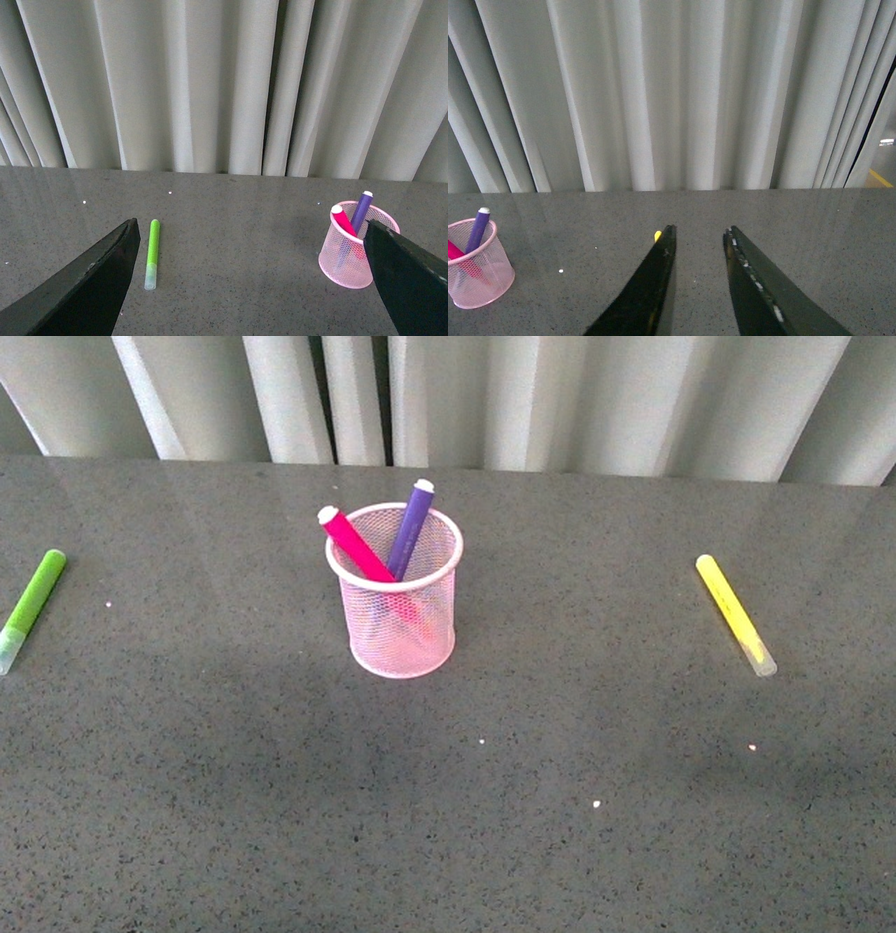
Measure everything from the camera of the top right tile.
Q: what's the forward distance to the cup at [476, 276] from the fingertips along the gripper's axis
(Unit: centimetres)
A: 17.3
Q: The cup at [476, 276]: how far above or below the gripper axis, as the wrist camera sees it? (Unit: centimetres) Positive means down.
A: +23.8
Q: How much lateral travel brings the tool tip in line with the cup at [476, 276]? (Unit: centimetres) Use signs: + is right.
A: -27.2
